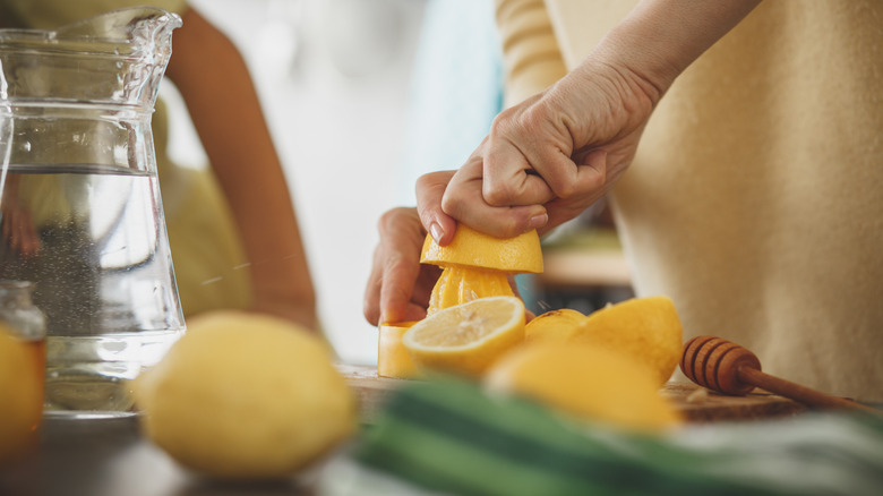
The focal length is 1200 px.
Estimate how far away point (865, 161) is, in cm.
82.1
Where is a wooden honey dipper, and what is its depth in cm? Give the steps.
Position in the image: (746, 375)
Endpoints: (685, 355), (877, 413)
Span in the image = √((877 - 685)² + (413 - 355)²) = 201 px
Real span ≈ 11.0 cm
Distance = focal length × real span / span in the image = 1200 × 11.0 / 201 = 65.7 cm
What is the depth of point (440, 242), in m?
0.713
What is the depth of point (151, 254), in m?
0.581
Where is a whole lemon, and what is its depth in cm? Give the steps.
Position in the image: (246, 396)
Endpoints: (135, 392), (352, 401)
Span in the image = √((352 - 135)² + (401 - 392)²) = 217 px
Real span ≈ 8.0 cm
Distance = focal length × real span / span in the image = 1200 × 8.0 / 217 = 44.2 cm
